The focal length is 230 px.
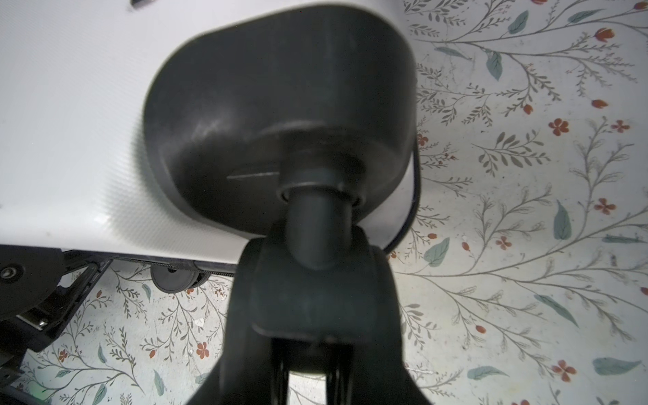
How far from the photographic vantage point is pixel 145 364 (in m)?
0.293

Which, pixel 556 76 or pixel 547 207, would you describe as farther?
pixel 556 76

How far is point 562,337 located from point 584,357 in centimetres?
1.7

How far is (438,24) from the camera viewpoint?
11.63 inches

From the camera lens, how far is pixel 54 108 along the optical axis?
7.9 centimetres

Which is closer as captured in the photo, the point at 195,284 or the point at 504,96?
the point at 504,96

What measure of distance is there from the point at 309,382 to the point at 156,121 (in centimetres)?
27.5

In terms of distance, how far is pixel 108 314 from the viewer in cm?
32.1

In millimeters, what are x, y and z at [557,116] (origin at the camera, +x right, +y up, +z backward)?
(236, 82, -248)

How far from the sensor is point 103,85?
0.074m

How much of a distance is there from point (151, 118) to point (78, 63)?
56mm

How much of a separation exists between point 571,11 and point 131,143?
1.383ft

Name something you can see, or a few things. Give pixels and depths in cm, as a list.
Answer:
- black wheel caster (175, 279): 27.1 cm

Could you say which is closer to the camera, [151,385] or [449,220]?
[449,220]

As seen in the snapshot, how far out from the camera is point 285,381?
2.45 inches

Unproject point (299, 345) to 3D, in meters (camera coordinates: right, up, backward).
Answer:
(-0.007, -0.037, -0.065)

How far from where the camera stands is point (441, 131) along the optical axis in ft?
0.885

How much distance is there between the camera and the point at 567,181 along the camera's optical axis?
23.5cm
